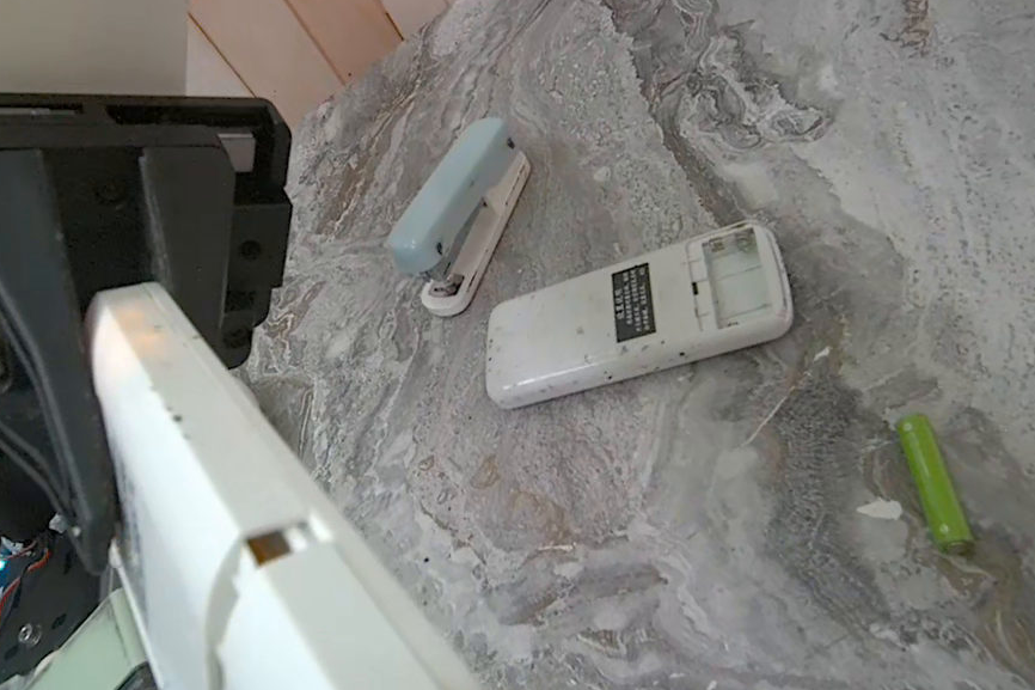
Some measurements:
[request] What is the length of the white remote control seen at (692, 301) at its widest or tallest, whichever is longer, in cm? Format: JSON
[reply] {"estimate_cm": 13.2}
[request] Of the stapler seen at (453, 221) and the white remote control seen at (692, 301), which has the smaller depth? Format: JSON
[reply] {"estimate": "white remote control"}
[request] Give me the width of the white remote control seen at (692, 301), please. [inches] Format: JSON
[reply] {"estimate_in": 2.0}
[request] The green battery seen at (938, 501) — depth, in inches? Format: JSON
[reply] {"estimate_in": 9.9}
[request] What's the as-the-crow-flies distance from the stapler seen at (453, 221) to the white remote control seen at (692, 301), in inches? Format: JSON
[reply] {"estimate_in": 5.2}
